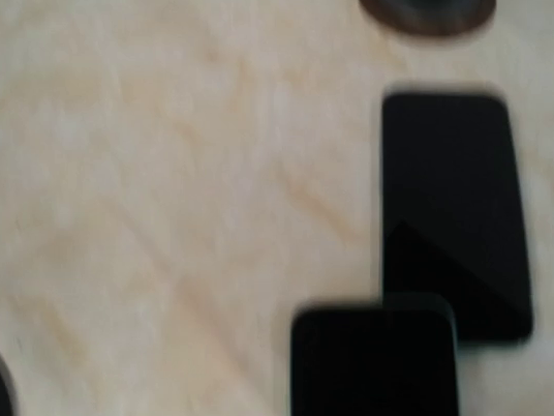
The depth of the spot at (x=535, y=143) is 274 millimeters.
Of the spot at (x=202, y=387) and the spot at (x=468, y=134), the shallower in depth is the spot at (x=202, y=387).
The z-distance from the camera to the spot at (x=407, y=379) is 211 millimeters.
